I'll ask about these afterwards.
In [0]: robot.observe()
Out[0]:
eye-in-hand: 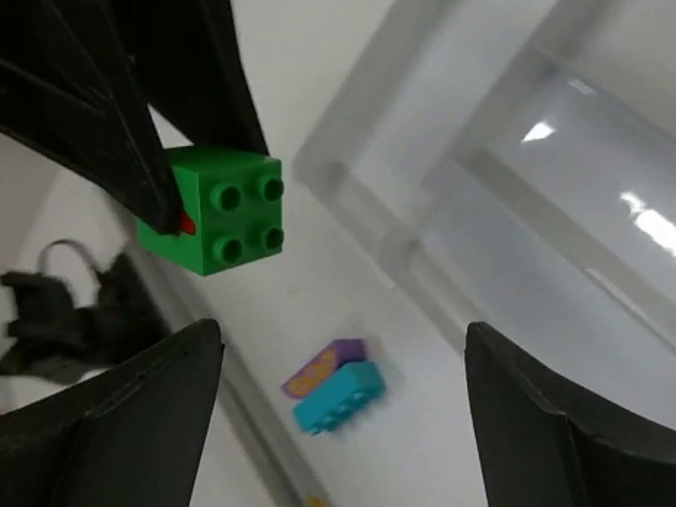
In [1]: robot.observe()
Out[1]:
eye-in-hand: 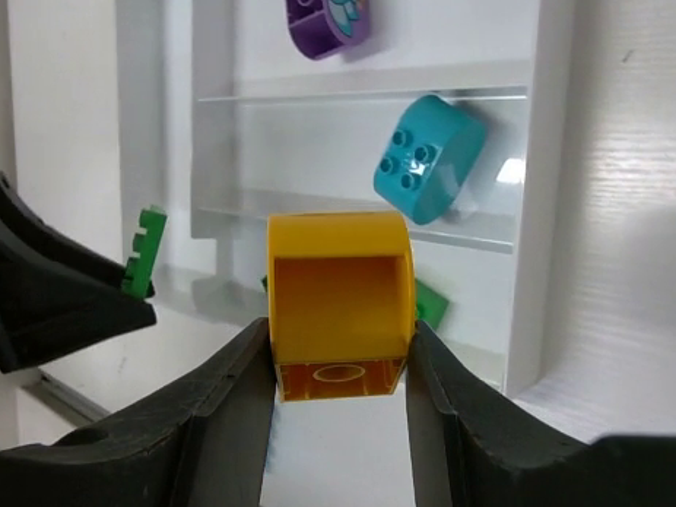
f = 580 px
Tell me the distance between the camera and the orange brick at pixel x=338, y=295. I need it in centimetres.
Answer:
13.2 centimetres.
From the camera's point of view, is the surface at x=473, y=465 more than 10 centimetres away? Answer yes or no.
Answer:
no
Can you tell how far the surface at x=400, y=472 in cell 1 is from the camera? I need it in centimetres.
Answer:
Approximately 37.4 centimetres.
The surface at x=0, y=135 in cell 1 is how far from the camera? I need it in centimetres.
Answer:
The surface at x=0, y=135 in cell 1 sits about 76.1 centimetres away.
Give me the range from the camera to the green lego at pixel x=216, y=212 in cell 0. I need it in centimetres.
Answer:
About 16.9 centimetres from the camera.
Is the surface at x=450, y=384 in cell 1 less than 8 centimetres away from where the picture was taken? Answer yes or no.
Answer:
no
